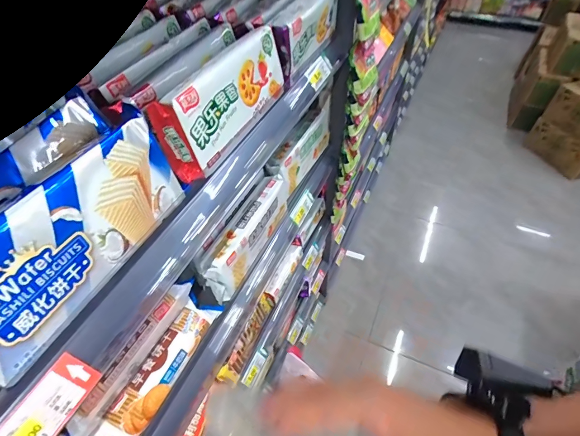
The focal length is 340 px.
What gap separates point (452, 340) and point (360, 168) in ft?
2.660

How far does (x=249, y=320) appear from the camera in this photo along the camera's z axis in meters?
0.766

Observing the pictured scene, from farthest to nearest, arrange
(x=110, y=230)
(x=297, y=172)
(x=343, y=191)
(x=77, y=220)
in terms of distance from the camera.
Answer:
(x=343, y=191) > (x=297, y=172) > (x=110, y=230) > (x=77, y=220)

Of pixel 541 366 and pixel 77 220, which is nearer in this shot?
pixel 77 220

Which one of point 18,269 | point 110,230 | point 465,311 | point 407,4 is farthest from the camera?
point 465,311

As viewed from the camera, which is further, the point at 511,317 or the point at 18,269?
the point at 511,317

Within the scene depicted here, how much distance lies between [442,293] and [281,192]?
1.088 metres

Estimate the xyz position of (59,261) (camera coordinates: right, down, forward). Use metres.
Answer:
(-0.184, 0.035, 0.270)

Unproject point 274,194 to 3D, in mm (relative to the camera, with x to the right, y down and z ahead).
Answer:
(-29, -44, 629)

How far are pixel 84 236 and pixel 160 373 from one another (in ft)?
0.873

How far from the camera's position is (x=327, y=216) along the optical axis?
39.85 inches

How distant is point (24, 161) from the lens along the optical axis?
0.294 m

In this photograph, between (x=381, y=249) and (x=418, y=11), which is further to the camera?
(x=381, y=249)

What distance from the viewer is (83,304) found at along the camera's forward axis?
0.970 ft

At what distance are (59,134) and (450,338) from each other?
4.919ft

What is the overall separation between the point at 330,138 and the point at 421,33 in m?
1.019

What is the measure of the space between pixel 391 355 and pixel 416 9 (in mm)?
1336

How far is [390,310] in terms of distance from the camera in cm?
145.1

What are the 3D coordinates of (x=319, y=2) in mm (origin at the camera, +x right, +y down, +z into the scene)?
(46, -340, 536)

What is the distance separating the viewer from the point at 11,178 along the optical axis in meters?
0.292

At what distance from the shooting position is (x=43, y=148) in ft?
0.998

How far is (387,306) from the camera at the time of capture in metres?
1.461

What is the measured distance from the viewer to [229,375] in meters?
0.702
